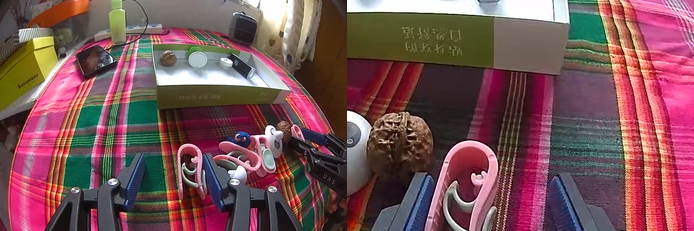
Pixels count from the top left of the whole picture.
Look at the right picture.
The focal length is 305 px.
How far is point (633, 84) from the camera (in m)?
0.165
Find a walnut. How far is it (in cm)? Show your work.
Pixel: (400, 147)
Edge pixels: (367, 141), (433, 148)
Span in pixels = √((433 - 367)² + (148 - 141)²) = 66 px
Physical span ≈ 2.7 cm
Distance = focal length × physical span / span in pixels = 305 × 2.7 / 66 = 12.5 cm
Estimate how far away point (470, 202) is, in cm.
11.6
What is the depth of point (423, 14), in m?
0.149
